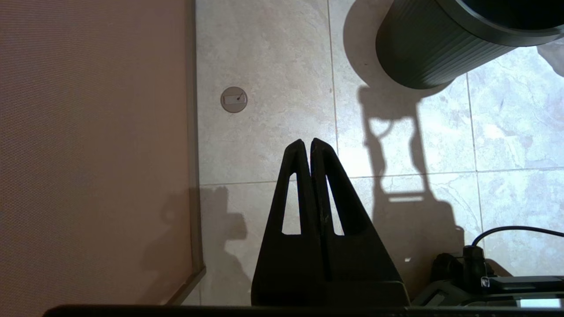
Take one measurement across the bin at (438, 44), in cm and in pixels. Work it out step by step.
Actual size ≈ 29.6 cm
Edge pixels: (376, 44), (543, 44)
Size in pixels = 543 − 376 = 167 px
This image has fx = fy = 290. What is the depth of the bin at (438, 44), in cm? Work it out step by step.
Distance = focal length × actual size ÷ size in pixels = 290 × 29.6 ÷ 167 = 51.4 cm
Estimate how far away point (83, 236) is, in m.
0.277
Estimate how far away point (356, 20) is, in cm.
65.3
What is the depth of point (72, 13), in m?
0.269
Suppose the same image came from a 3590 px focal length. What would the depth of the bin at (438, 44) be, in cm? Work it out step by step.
Distance = focal length × actual size ÷ size in pixels = 3590 × 29.6 ÷ 167 = 636.3 cm
